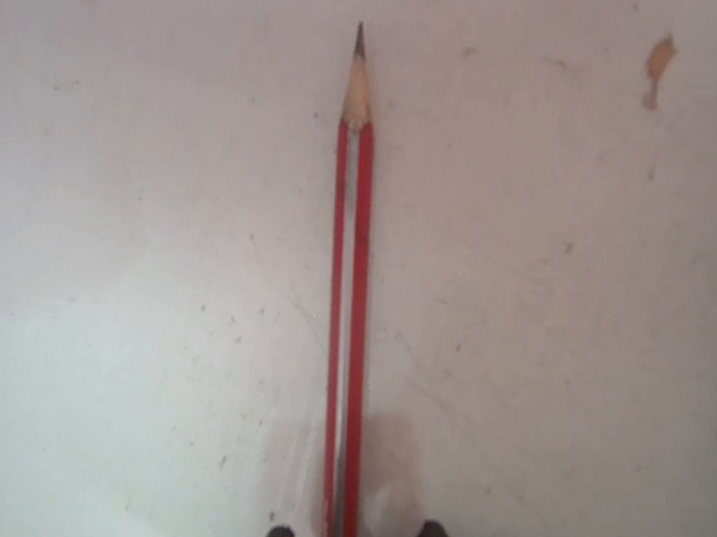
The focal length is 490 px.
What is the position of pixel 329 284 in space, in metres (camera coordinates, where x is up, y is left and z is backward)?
(-0.003, 0.006, -0.104)

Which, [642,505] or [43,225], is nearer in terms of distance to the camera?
[642,505]

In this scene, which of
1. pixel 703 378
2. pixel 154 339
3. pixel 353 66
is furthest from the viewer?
pixel 154 339

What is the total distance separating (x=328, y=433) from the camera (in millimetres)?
105

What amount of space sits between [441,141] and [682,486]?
0.069 metres

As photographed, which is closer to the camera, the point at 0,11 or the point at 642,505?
the point at 642,505

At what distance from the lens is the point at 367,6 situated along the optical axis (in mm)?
100

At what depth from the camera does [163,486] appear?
123 mm

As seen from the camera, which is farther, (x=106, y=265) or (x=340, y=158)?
(x=106, y=265)

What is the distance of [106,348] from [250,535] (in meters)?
0.059

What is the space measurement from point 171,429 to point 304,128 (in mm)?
76

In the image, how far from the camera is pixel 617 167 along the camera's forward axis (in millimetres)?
84

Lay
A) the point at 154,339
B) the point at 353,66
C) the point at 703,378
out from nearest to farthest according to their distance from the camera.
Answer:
the point at 703,378
the point at 353,66
the point at 154,339

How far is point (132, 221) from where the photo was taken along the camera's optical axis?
0.412 feet

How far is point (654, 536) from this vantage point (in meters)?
0.082

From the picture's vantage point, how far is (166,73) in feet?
0.395

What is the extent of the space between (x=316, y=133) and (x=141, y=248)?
0.179ft

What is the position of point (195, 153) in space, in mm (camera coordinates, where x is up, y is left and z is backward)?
(26, 39, -118)

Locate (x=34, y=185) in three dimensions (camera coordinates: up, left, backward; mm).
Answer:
(22, 92, -140)

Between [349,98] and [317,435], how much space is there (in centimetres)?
6.6

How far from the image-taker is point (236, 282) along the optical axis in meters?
0.114

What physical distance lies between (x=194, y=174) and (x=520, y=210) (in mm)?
75

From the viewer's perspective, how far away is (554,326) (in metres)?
0.088
